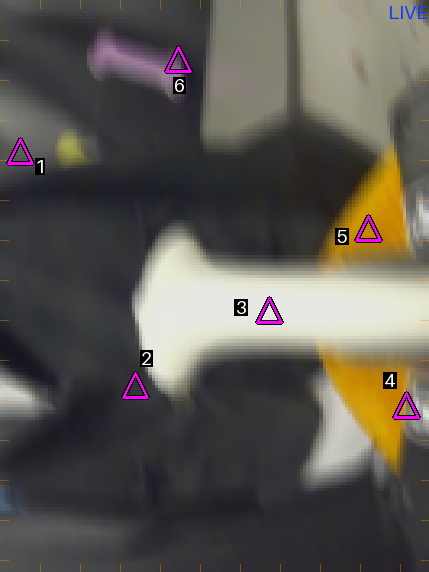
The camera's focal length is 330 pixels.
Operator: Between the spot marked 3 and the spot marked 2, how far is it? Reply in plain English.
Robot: I get 231 millimeters.
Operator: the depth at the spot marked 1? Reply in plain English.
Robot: Its depth is about 604 millimeters.
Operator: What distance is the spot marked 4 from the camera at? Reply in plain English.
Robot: Somewhere near 75 millimeters.
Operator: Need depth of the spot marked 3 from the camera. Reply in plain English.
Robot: 128 millimeters.
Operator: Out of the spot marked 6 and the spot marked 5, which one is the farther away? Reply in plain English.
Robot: The spot marked 6, it's more distant.
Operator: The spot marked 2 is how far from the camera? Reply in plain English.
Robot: That's 307 millimeters.
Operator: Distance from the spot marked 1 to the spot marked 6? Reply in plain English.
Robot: I'd say 543 millimeters.
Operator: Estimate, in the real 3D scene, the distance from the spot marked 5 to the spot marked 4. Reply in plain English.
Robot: I get 61 millimeters.
